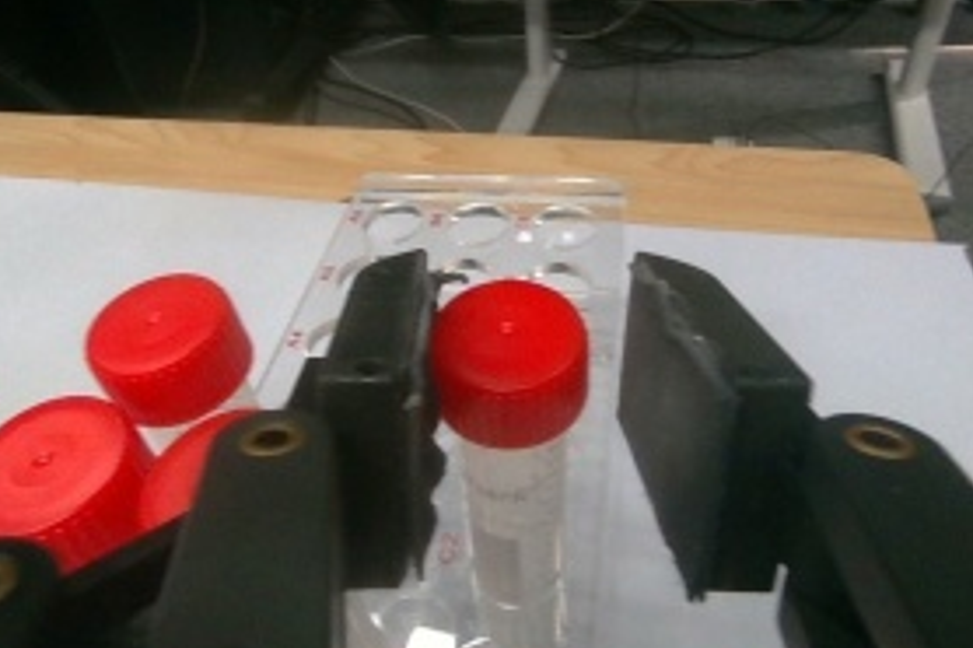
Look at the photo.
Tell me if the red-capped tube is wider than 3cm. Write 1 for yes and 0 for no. 0
